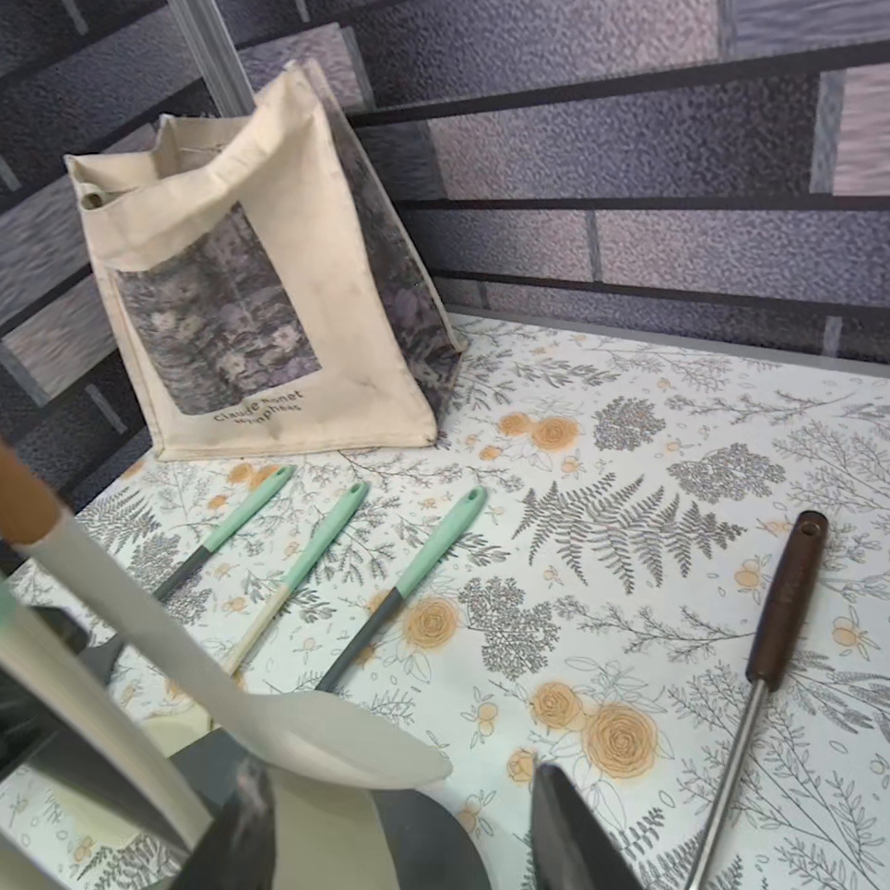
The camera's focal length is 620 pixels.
the brown wooden-handled spatula located at (800, 563) L/R of the jaws: right
TCP approach distance the brown wooden-handled spatula located at (800, 563): 24.6 centimetres
